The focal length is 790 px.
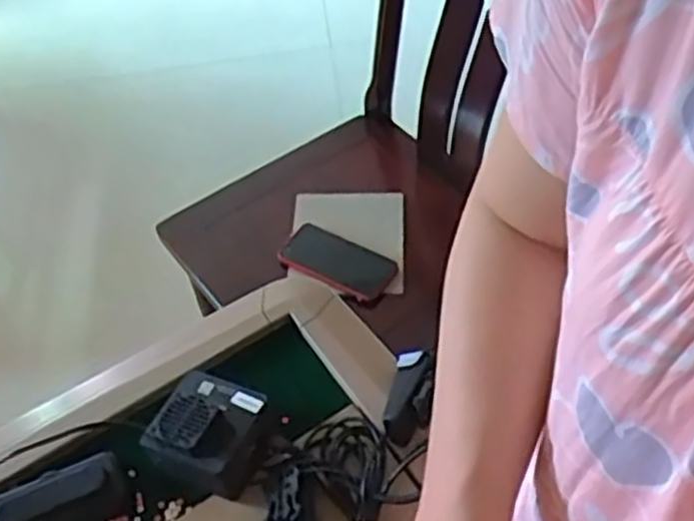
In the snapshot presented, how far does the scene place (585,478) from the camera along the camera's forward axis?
1.153 feet

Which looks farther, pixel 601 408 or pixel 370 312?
pixel 370 312

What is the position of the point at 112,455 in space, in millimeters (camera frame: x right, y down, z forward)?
(-183, 152, 630)

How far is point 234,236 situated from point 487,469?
0.88 meters

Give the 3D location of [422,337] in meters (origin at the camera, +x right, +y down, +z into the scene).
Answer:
(0.100, 0.102, 1.047)

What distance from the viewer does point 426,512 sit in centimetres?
40.0

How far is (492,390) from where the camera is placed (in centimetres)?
40.2

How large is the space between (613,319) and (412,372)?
1.094ft

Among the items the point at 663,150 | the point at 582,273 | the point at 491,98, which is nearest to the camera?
the point at 663,150

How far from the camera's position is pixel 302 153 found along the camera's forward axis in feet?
4.15

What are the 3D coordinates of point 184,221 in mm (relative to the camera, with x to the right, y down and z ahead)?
(-241, -57, 1196)

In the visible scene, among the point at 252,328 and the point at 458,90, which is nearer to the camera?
the point at 252,328

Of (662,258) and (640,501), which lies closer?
(662,258)

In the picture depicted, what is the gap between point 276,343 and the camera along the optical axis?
69.0cm

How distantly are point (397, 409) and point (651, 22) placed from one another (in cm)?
38.8

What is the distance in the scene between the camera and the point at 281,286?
727mm

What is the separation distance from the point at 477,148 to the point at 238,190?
14.33 inches

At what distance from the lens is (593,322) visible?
311 mm

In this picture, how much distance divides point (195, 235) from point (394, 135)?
0.36 meters

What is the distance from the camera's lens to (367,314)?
1.09m

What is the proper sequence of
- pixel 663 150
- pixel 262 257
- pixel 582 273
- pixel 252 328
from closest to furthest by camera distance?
1. pixel 663 150
2. pixel 582 273
3. pixel 252 328
4. pixel 262 257

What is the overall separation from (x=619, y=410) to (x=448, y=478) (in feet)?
0.36

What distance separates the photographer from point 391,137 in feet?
4.27
